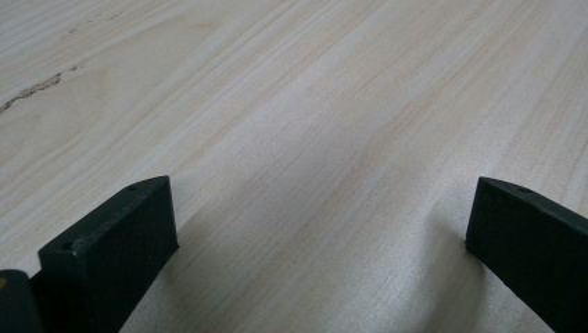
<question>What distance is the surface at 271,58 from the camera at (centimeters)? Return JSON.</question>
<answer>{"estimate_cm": 13.5}</answer>
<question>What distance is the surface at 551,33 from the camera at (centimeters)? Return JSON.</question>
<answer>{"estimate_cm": 14.1}</answer>
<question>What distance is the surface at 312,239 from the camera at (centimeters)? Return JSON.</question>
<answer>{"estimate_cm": 9.9}</answer>
